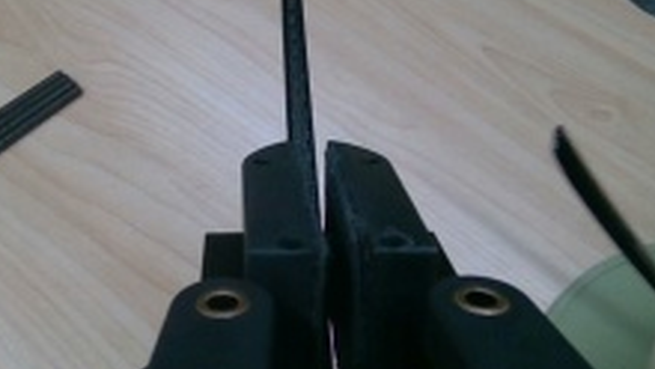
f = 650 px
[INFO] sensor-to-light green saucer near (617, 307) distance: 0.259 meters
[INFO] the flatter dark strip near (617, 224) camera depth: 0.164 meters
[INFO] depth to pixel (69, 260): 0.255 meters
[INFO] pixel (626, 150) camera distance: 0.299 meters
[INFO] extra camera distance pixel (337, 239) compared to pixel (457, 313): 0.021 meters
[INFO] estimated depth of pixel (180, 358): 0.062 meters
[INFO] pixel (120, 230) observed depth: 0.263 meters
